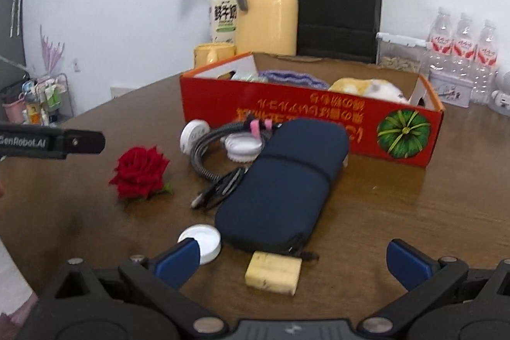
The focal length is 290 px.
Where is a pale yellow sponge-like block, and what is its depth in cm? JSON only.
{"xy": [273, 272], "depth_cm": 16.9}
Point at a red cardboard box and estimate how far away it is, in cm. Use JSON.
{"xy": [294, 105], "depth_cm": 32.0}
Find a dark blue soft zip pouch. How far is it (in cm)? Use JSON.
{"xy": [284, 192], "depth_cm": 20.3}
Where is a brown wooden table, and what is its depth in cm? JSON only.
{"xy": [468, 203], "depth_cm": 25.6}
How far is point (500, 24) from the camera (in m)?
0.527
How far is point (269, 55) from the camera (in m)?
0.523
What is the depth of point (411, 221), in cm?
23.2
